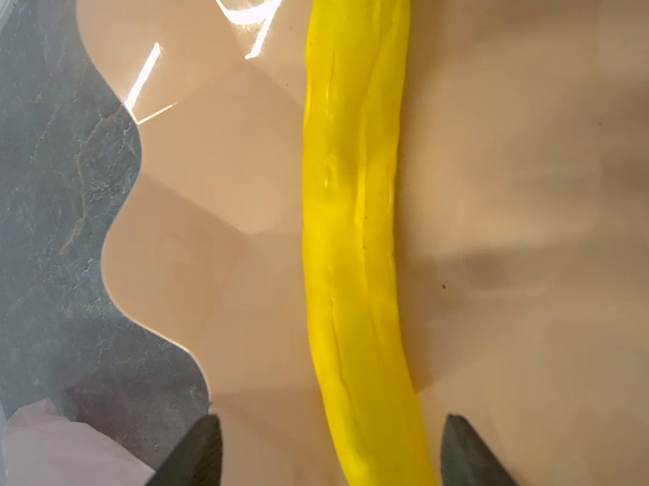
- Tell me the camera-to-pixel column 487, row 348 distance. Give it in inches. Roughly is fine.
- 6 inches
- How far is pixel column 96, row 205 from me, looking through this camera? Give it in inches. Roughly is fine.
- 12 inches
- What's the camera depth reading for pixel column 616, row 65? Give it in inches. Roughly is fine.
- 4 inches
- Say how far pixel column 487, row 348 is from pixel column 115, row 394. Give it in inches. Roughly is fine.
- 13 inches
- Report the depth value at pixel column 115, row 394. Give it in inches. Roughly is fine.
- 14 inches
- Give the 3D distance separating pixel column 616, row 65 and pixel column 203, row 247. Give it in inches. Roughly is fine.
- 6 inches
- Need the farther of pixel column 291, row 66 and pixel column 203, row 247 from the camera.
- Pixel column 203, row 247
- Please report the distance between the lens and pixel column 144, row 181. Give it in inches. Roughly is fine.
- 7 inches
